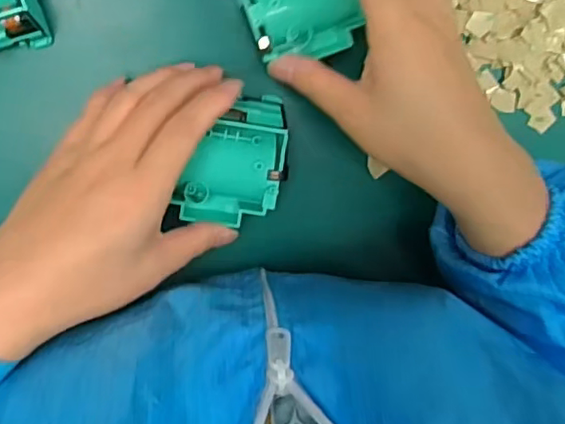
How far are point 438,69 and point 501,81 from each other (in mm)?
126

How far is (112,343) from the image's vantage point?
291mm

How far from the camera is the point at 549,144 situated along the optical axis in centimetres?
41.3

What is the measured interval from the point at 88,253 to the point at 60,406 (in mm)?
66

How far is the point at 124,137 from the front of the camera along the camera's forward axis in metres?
0.30

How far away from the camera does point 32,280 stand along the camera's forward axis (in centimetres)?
27.8

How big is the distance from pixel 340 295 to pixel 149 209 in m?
0.11

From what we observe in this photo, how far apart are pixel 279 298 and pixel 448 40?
0.16 m

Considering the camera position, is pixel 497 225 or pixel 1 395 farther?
pixel 497 225

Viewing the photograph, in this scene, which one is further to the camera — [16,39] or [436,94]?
[16,39]

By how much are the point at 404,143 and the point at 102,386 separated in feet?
0.60

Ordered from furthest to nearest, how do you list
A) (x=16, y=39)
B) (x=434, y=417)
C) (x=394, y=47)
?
(x=16, y=39)
(x=394, y=47)
(x=434, y=417)

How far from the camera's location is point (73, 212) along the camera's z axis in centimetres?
28.6

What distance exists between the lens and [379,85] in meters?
0.30

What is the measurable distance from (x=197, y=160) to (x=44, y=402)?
147 millimetres

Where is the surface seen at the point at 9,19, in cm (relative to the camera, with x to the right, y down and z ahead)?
(-15.7, -11.0, 31.0)

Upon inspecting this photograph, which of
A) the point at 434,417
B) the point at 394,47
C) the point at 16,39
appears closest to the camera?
the point at 434,417

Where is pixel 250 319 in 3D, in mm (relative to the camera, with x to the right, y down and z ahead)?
(-16, 47, 282)

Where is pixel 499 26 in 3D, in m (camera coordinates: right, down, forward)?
(0.139, -0.121, 0.377)

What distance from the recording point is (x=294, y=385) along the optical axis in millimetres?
242

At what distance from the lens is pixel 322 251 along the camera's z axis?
0.42 meters

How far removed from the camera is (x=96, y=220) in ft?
0.93
